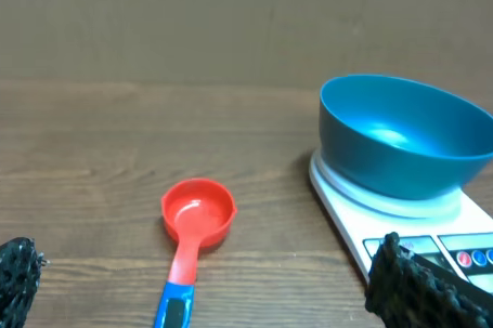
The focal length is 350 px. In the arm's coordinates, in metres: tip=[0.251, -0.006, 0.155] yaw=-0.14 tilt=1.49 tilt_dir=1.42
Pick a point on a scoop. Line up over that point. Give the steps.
Scoop: at (198, 205)
Where the gripper would land: below the image
Error right in the image ≈ 0.003 m
Error up in the image ≈ 0.193 m
Image right, in the arm's axes = (cos(yaw), sin(yaw)) = (cos(-0.14), sin(-0.14)) = (0.990, -0.140)
Image up, in the arm's axes = (-sin(yaw), cos(yaw)) = (0.140, 0.990)
Move = error right × image right + error up × image up = 0.003 × (0.990, -0.140) + 0.193 × (0.140, 0.990) = (0.030, 0.191) m
Target = tip + move = (0.251, -0.006) + (0.030, 0.191) = (0.281, 0.185) m
Distance to move = √(0.030² + 0.191²) = 0.193 m
Lined up already (within 0.02 m)? 0.193 ≥ 0.02, so no
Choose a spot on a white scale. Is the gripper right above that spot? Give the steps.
White scale: at (443, 226)
Where the gripper would land: below the image
Error right in the image ≈ 0.229 m
Error up in the image ≈ 0.169 m
Image right, in the arm's axes = (cos(yaw), sin(yaw)) = (cos(-0.14), sin(-0.14)) = (0.990, -0.140)
Image up, in the arm's axes = (-sin(yaw), cos(yaw)) = (0.140, 0.990)
Move = error right × image right + error up × image up = 0.229 × (0.990, -0.140) + 0.169 × (0.140, 0.990) = (0.250, 0.135) m
Target = tip + move = (0.251, -0.006) + (0.250, 0.135) = (0.501, 0.129) m
Distance to move = √(0.250² + 0.135²) = 0.284 m
Lined up (within 0.02 m)? 0.284 ≥ 0.02, so no
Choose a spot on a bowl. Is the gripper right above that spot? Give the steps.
Bowl: at (410, 139)
Where the gripper would land: below the image
Error right in the image ≈ 0.243 m
Error up in the image ≈ 0.283 m
Image right, in the arm's axes = (cos(yaw), sin(yaw)) = (cos(-0.14), sin(-0.14)) = (0.990, -0.140)
Image up, in the arm's axes = (-sin(yaw), cos(yaw)) = (0.140, 0.990)
Move = error right × image right + error up × image up = 0.243 × (0.990, -0.140) + 0.283 × (0.140, 0.990) = (0.280, 0.246) m
Target = tip + move = (0.251, -0.006) + (0.280, 0.246) = (0.531, 0.240) m
Distance to move = √(0.280² + 0.246²) = 0.373 m
Lined up (within 0.02 m)? 0.373 ≥ 0.02, so no
